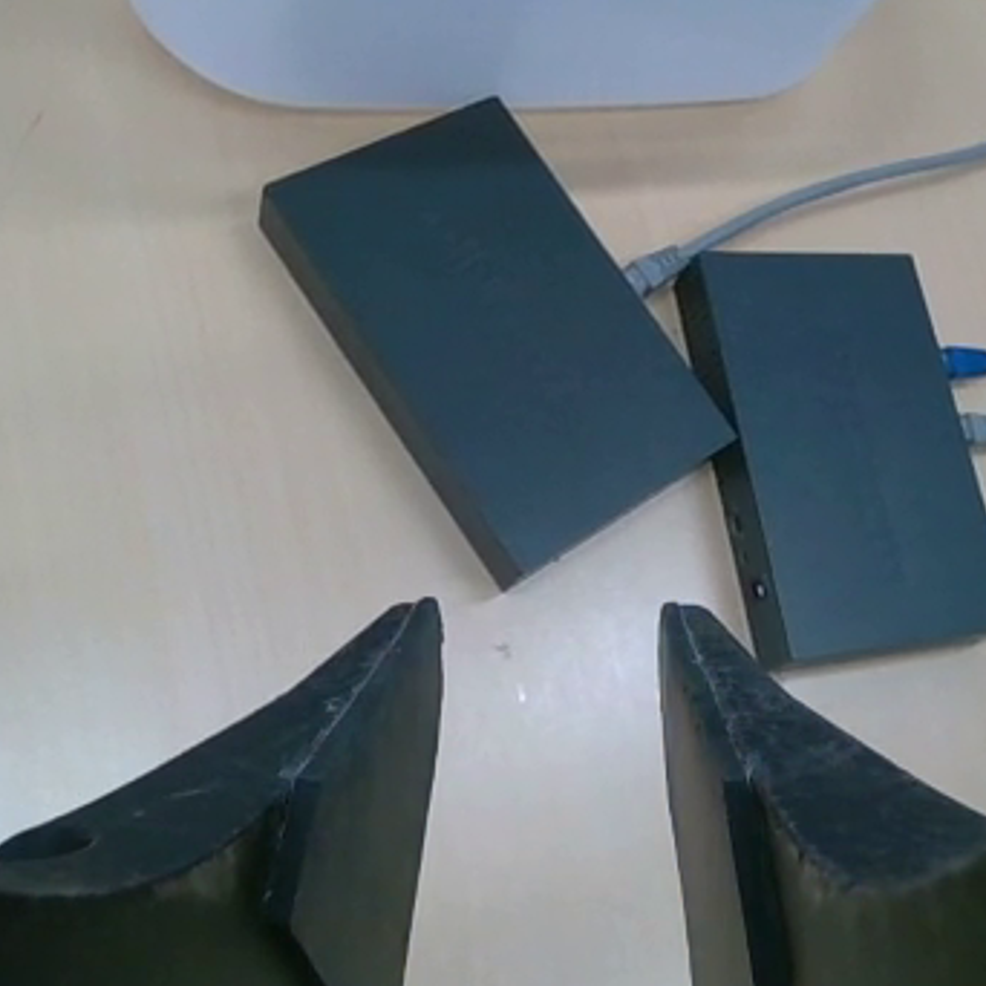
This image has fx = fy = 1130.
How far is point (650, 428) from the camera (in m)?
0.398
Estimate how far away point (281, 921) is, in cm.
7.6
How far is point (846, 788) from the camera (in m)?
0.083
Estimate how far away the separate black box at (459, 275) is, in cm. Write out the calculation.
Physical size ≈ 15.7 cm
Edges: (372, 144), (619, 514)
Size in the image = √((619 - 372)² + (514 - 144)²) = 445 px
Depth = focal length × physical size / size in the image = 1130 × 15.7 / 445 = 39.9 cm
